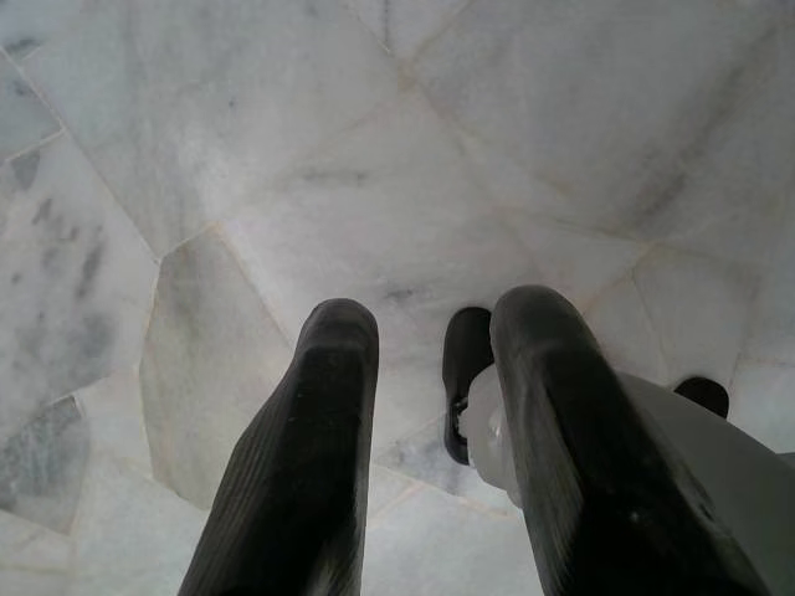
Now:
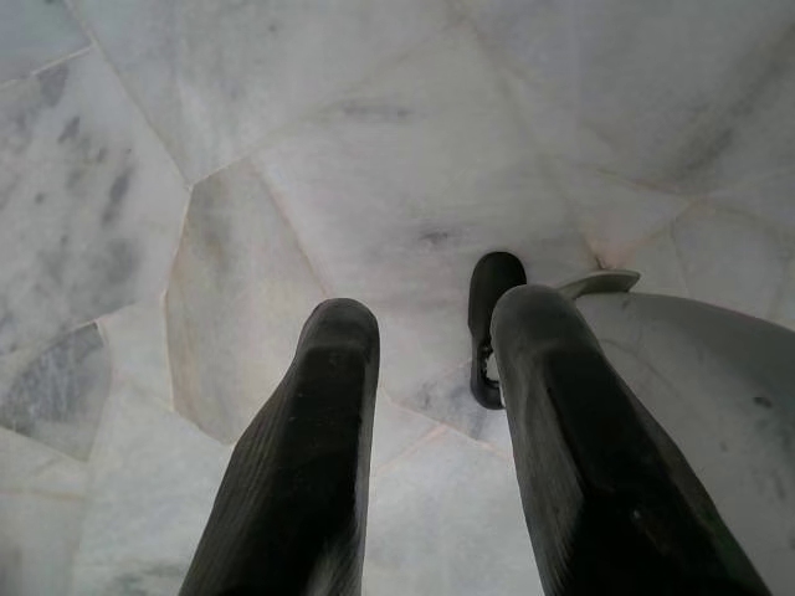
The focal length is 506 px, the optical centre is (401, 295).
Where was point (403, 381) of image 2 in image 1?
[376, 439]
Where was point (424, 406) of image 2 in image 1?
[398, 463]
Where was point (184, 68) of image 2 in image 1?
[149, 147]
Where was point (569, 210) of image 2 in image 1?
[530, 261]
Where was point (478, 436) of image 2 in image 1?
[455, 491]
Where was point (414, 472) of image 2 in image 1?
[393, 530]
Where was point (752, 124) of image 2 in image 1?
[703, 167]
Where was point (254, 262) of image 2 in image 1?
[224, 329]
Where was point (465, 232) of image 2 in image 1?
[428, 289]
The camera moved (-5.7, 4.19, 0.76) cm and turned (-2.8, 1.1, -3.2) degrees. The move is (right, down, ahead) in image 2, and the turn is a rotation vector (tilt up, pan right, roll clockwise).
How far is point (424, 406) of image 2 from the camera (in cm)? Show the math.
Same point in image 1: (398, 463)
Lens distortion: small
Without the rotation = (398, 463) rotated by (2.8, -1.1, 3.2) degrees = (380, 435)
Shift in x = 380 - 424 = -44 px
Pixels from centre = 380 - 401 = -21 px
Depth = (focal length * move right - pixels from centre * move ahead) / shift = (506 * (-5.7) - (-21) * 0.76) / (-44) = (-2884.2 - (-15.96)) / (-44) = -2868.24 / (-44) = 65.2 cm
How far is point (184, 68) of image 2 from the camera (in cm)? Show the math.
Same point in image 1: (149, 147)
Lens distortion: small
Without the rotation = (149, 147) rotated by (2.8, -1.1, 3.2) degrees = (142, 104)
Shift in x = 142 - 184 = -42 px
Pixels from centre = 142 - 401 = -259 px
Depth = (focal length * move right - pixels from centre * move ahead) / shift = (506 * (-5.7) - (-259) * 0.76) / (-42) = (-2884.2 - (-196.84)) / (-42) = -2687.36 / (-42) = 64.0 cm
